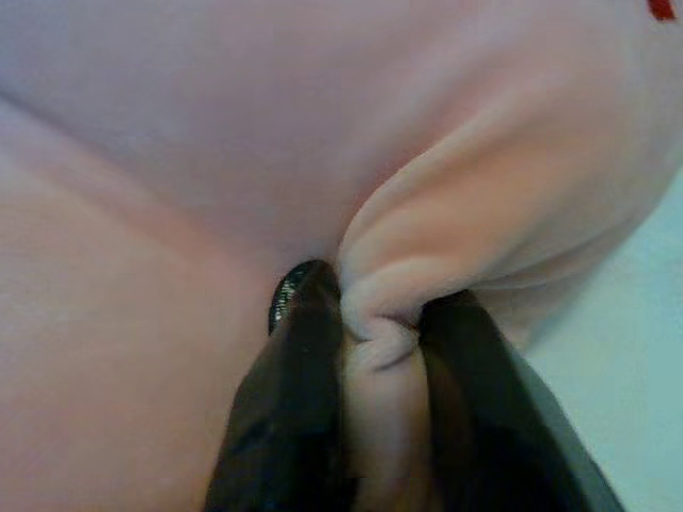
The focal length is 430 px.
Looking at this photo, what's the depth of pixel (307, 109) (cm)? No need to be exact. -> 9
Say the depth of pixel (540, 191). Answer in cm. No need to be exact. -> 7
what depth is pixel (446, 350) at
Answer in cm. No need to be exact. -> 7
From the camera, how far is pixel (462, 294) (cm)? No need to be exact. -> 7
What's the spatial distance between pixel (225, 245) and pixel (284, 149) (cm)? No need to be exact. -> 3
Work out how far pixel (225, 245) is from the camera's viewpoint. Answer in cm. No need to be exact. -> 10
Determine the distance from pixel (446, 350) to pixel (540, 191). Answer in cm. No need to be exact. -> 3
